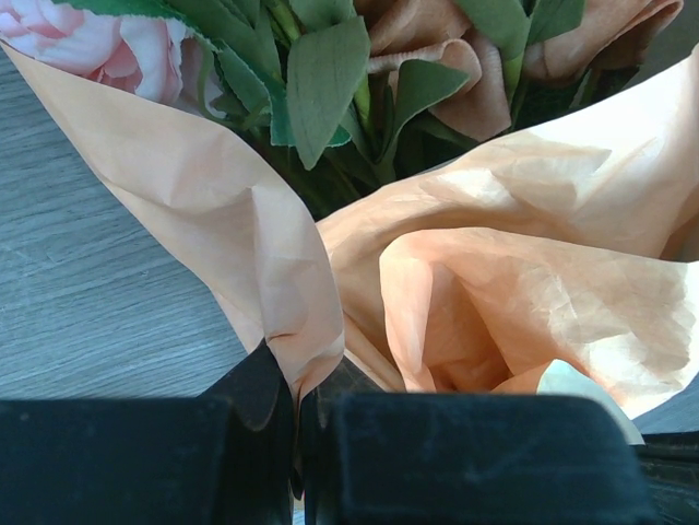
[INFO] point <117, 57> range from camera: 10.8 cm.
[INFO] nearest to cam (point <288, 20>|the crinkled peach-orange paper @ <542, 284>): Point <288, 20>.
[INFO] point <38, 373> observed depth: 15.4 cm.
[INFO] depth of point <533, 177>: 14.6 cm.
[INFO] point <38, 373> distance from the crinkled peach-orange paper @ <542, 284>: 16.9 cm.
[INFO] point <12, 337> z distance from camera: 14.6 cm.
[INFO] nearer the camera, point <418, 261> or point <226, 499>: Point <226, 499>.
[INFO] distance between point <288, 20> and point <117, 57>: 4.6 cm.
